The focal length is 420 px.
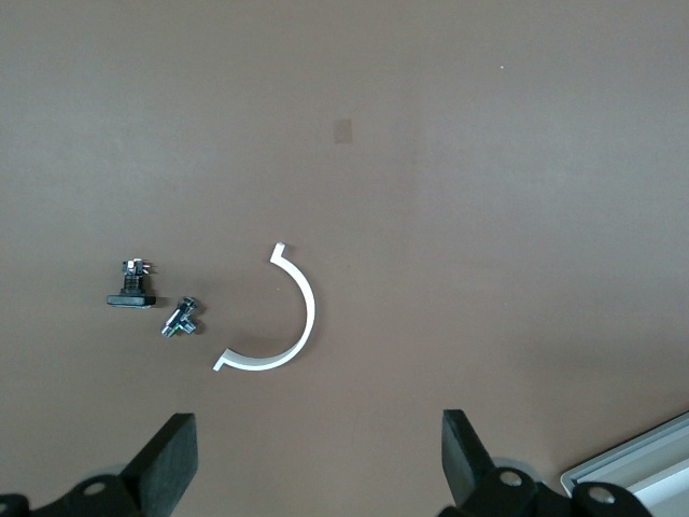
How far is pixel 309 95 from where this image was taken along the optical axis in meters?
0.525

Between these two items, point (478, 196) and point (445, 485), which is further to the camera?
point (445, 485)

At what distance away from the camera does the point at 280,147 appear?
1.751 ft

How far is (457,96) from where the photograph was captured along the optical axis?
1.710 feet

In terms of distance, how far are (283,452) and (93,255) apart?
37.6cm

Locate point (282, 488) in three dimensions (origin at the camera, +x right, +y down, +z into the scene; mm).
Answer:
(-94, 323, 594)

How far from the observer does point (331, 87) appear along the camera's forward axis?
0.523 meters

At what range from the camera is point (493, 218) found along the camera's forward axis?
0.539 meters

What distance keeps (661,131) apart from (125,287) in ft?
2.343

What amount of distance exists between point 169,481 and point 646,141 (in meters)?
0.626

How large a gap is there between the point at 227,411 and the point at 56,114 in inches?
17.83

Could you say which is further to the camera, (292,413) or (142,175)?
(292,413)

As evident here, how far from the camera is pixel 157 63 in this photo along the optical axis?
0.523 meters

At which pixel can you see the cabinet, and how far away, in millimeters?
(635, 479), 532 millimeters

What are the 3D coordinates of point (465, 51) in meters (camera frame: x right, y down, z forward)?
(0.146, -0.263, 0.514)

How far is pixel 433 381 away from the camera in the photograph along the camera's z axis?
569 mm

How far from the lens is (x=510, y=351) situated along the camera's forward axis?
0.562 meters
